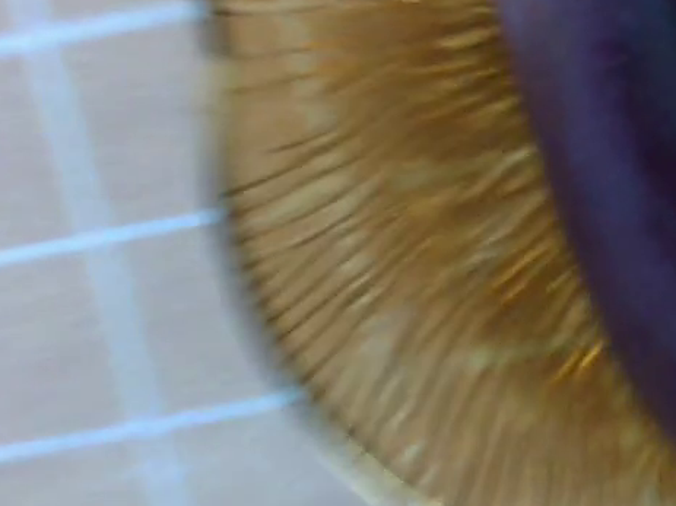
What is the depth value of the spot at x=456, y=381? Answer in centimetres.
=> The distance between the lens and the spot at x=456, y=381 is 25.1 cm.
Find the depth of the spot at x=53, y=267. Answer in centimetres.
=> In camera coordinates, the spot at x=53, y=267 has a depth of 27.8 cm.
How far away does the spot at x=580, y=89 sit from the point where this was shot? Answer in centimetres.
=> The camera is separated from the spot at x=580, y=89 by 22.4 cm.
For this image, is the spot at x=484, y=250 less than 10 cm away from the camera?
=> no
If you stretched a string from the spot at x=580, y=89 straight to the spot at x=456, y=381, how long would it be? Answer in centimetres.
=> The spot at x=580, y=89 and the spot at x=456, y=381 sit about 6.2 cm from each other.
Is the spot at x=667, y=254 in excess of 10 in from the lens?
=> no
